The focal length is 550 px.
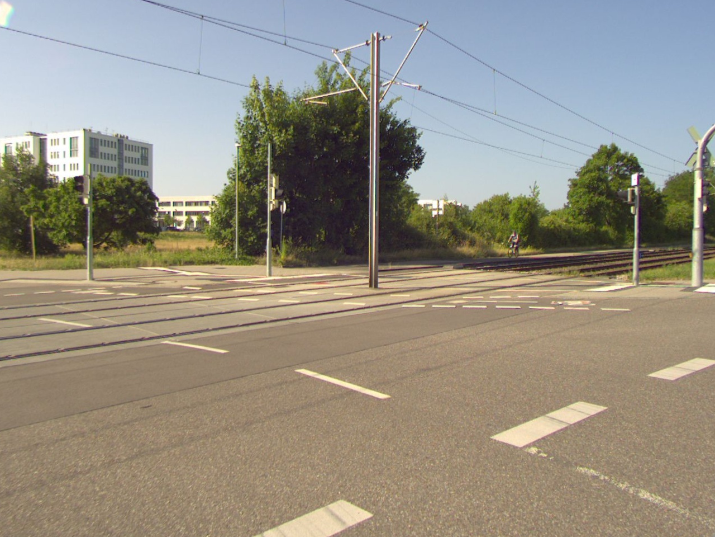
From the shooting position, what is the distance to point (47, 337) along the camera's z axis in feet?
26.8

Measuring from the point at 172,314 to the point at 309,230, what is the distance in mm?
17992

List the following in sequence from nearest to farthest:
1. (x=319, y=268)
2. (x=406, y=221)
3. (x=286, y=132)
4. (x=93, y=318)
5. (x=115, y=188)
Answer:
(x=93, y=318) < (x=319, y=268) < (x=286, y=132) < (x=406, y=221) < (x=115, y=188)

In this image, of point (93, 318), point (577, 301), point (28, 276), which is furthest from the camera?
point (28, 276)

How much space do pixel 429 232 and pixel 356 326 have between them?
97.8 ft

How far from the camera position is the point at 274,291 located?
49.3 feet

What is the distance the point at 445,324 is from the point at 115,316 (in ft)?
20.1

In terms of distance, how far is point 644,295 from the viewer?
14.4m

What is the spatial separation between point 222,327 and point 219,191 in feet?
59.2

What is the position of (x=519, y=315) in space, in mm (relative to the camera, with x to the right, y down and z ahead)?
(3016, 827, 10809)

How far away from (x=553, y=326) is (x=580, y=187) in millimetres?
56107

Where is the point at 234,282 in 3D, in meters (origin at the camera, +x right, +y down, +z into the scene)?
(-3.81, 0.42, 16.82)

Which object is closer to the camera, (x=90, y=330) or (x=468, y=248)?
(x=90, y=330)

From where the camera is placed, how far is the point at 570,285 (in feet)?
56.1

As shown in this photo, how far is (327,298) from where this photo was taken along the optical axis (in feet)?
44.6

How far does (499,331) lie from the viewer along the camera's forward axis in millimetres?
8981

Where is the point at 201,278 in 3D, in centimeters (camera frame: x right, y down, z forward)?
(-509, 31, 1769)

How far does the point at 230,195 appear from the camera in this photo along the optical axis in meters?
25.9

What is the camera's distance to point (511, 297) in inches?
541

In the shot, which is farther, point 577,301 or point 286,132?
point 286,132

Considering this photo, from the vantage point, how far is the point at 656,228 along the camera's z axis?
79.0 metres

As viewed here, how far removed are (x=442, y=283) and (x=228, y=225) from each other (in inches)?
514

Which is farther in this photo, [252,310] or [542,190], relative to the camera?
[542,190]
